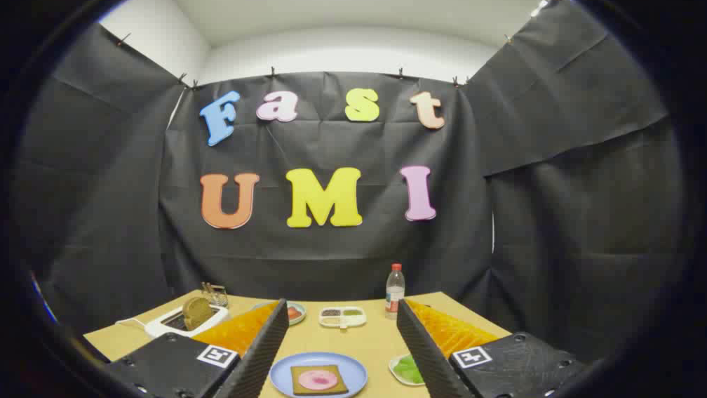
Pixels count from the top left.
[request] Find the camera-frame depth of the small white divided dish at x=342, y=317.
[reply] Maybe 66.8 cm.
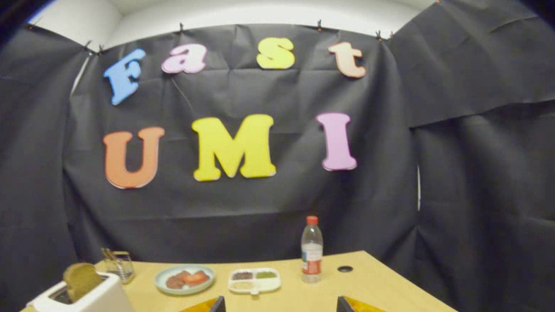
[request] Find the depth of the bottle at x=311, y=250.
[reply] Maybe 57.8 cm.
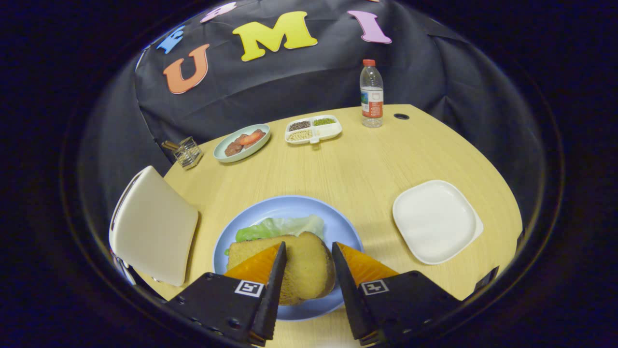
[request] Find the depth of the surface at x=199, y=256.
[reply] Maybe 18.3 cm.
